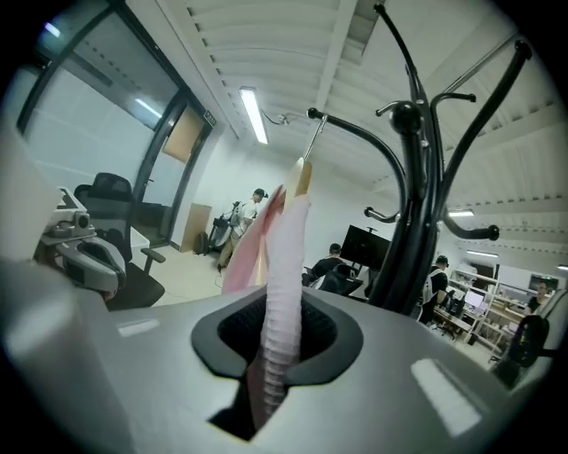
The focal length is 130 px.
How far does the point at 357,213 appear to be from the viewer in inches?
113.10

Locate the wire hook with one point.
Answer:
[317, 132]

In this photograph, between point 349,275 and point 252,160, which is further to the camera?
point 252,160

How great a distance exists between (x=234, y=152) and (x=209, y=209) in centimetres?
141.6

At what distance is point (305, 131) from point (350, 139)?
30.49 inches

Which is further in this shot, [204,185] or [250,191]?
[250,191]

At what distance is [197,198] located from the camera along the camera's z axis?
7.597 feet

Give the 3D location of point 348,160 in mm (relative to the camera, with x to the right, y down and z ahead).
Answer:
(1350, -1247, 2444)

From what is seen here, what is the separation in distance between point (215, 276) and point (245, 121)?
3.07 meters

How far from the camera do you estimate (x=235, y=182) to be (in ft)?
9.57

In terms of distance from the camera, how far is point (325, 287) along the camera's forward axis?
1505mm

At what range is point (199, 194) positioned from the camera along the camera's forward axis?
2329 mm

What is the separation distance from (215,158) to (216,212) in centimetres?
118.0

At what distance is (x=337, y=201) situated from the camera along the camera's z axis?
288.9 cm

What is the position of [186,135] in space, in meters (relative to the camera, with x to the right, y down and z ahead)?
(-1.609, -1.471, 1.757)

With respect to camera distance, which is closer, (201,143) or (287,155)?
(201,143)

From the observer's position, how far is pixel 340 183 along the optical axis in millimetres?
2884

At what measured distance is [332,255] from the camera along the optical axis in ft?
6.89
